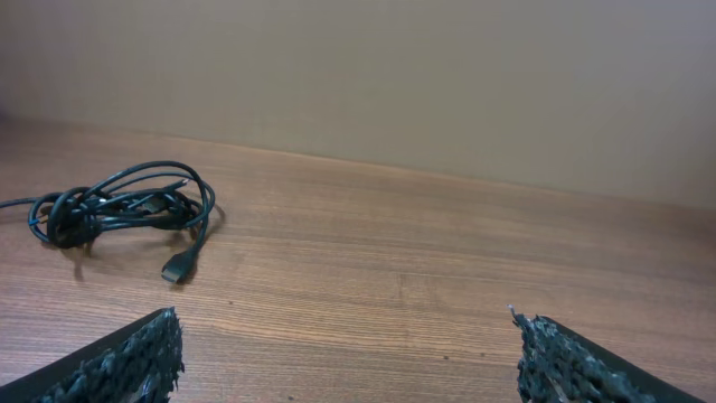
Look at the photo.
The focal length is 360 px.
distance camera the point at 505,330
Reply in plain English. Its depth is about 33.8 centimetres.
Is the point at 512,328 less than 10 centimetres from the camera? No.
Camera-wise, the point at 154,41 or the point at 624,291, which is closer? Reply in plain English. The point at 624,291 is in front.
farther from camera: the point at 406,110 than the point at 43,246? Yes.
